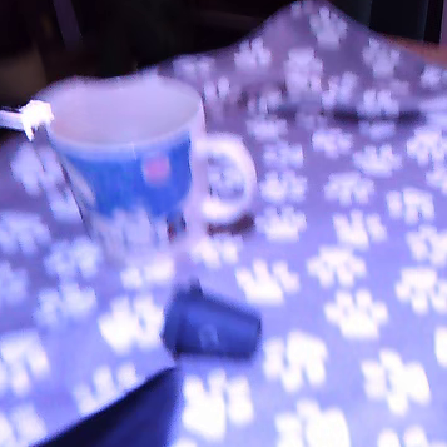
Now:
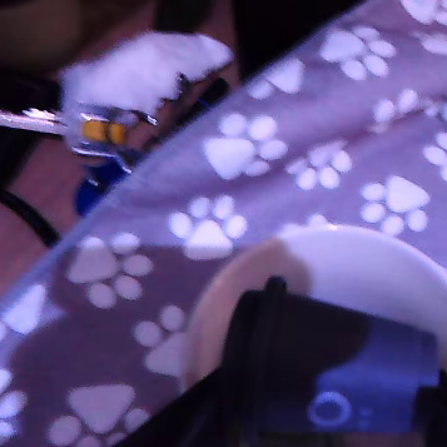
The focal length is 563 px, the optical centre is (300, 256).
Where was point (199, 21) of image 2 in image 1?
hidden
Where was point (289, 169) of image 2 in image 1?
hidden
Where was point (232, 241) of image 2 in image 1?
hidden
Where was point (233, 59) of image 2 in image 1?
hidden
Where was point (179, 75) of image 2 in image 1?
hidden
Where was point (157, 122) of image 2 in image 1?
hidden
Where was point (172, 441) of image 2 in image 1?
on the gripper
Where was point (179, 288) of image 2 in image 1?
hidden
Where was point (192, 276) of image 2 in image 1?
hidden
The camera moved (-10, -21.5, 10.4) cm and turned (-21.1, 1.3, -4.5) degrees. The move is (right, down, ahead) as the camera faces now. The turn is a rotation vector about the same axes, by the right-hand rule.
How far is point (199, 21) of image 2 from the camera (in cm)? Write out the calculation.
In image 1: hidden, so can't triangulate
Depth by eye ≈ 31.3 cm
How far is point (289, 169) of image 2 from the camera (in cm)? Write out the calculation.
In image 1: hidden, so can't triangulate
Depth by eye ≈ 25.8 cm
